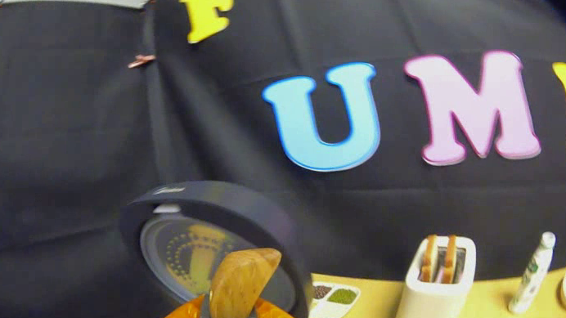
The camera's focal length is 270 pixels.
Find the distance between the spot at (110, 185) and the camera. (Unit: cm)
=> 80.1 cm
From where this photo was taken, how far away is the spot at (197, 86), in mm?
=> 851 mm
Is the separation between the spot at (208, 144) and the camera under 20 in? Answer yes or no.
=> no
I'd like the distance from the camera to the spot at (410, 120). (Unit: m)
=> 0.609 m
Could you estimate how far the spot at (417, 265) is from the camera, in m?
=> 0.399 m
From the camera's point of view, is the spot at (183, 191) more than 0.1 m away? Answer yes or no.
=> yes
